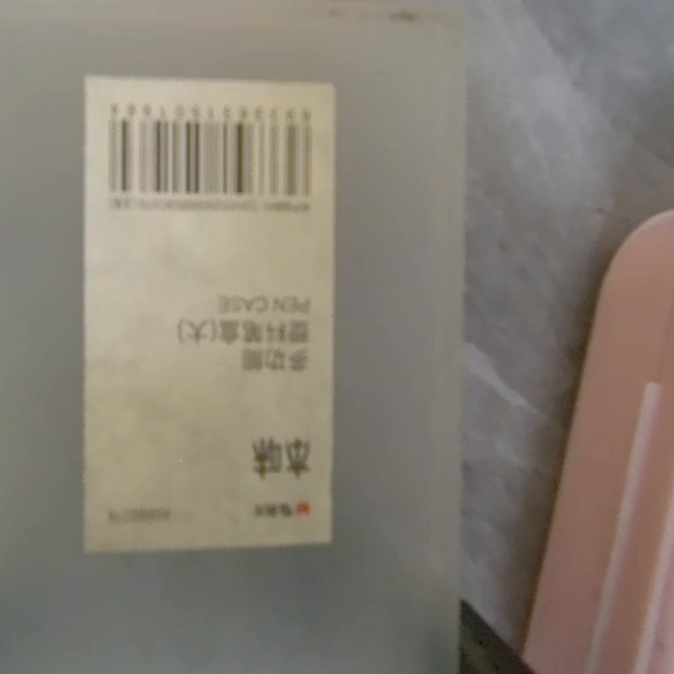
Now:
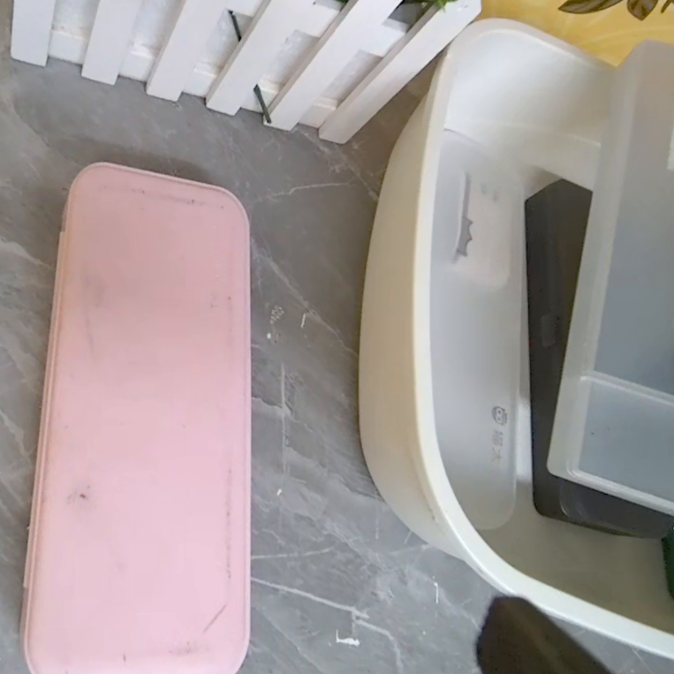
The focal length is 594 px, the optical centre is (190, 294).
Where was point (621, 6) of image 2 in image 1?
out of view
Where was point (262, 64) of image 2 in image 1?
out of view
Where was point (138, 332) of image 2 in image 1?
out of view
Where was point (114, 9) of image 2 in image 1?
out of view
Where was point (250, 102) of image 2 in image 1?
out of view
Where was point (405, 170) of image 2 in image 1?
out of view
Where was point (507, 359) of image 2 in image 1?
out of view
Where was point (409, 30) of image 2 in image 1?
out of view
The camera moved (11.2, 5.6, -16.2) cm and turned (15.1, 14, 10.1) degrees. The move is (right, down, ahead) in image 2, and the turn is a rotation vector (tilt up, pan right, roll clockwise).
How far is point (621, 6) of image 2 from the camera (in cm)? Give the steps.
In image 1: out of view, so can't triangulate
Depth by eye ~ 43.6 cm
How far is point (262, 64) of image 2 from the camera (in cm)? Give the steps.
In image 1: out of view, so can't triangulate
Depth by eye ~ 30.4 cm
